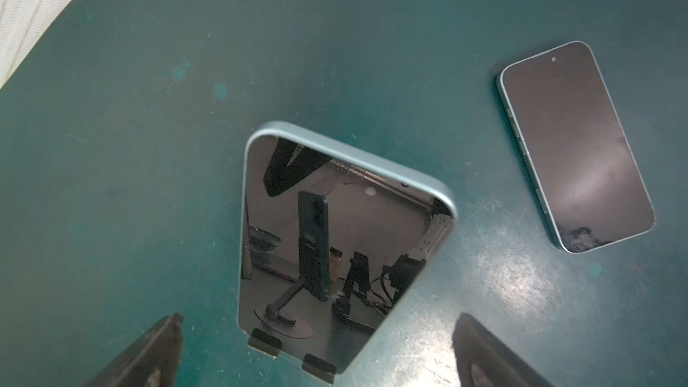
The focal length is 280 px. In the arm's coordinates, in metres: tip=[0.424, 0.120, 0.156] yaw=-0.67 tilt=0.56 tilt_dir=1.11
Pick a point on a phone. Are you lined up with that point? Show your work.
Phone: pixel (591, 193)
Spot straight below the gripper: (326, 290)
Error right in the picture ~ 0.198 m
Error up in the picture ~ 0.048 m
Picture right, in the arm's axes = (cos(yaw), sin(yaw)) = (cos(-0.67), sin(-0.67)) = (0.784, -0.621)
Picture up, in the arm's axes = (-sin(yaw), cos(yaw)) = (0.621, 0.784)
Move = error right * picture right + error up * picture up = 0.198 * (0.784, -0.621) + 0.048 * (0.621, 0.784) = (0.185, -0.085) m
Goal = tip + move = (0.424, 0.120) + (0.185, -0.085) = (0.609, 0.035) m
Distance to move = sqrt(0.185**2 + (-0.085)**2) = 0.204 m
Lined up (within 0.02 m)? 0.204 >= 0.02, so no
